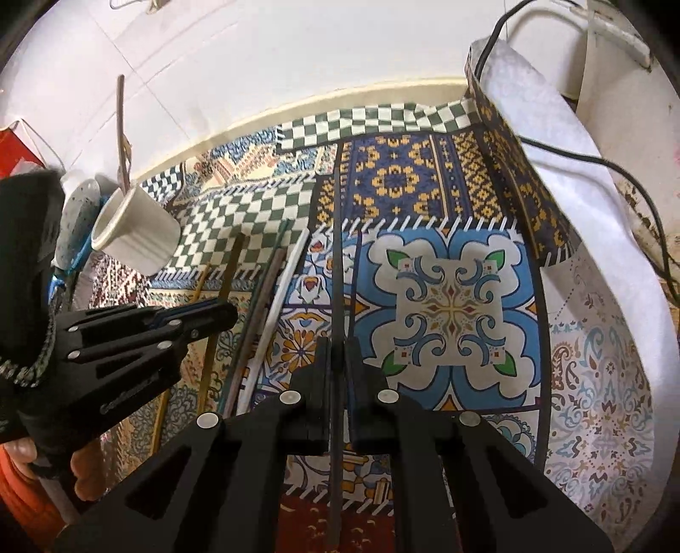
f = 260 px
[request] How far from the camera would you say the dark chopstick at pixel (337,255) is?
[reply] ~0.162m
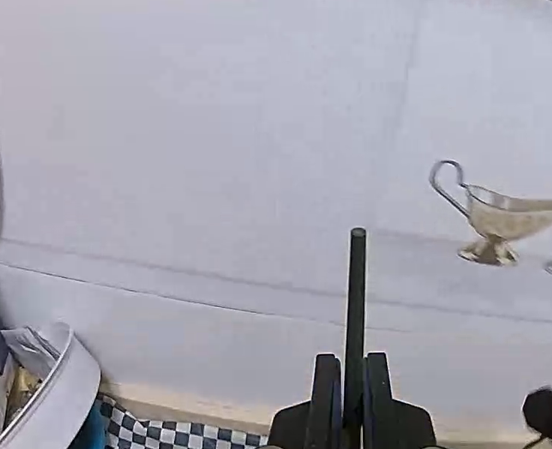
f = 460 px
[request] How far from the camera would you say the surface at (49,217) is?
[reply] ~0.377m
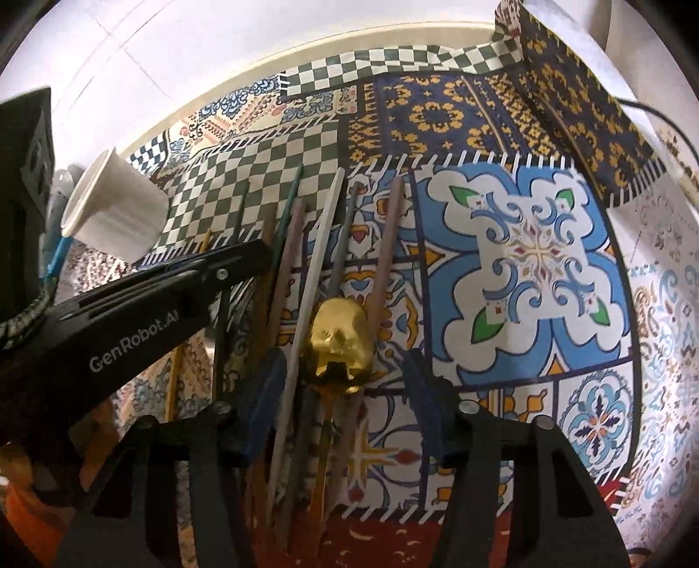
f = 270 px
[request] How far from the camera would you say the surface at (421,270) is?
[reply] ~0.133m
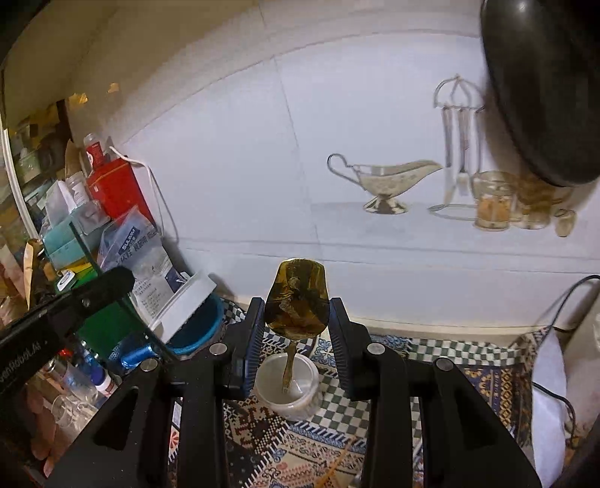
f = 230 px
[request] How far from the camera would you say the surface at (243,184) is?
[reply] ~0.331m
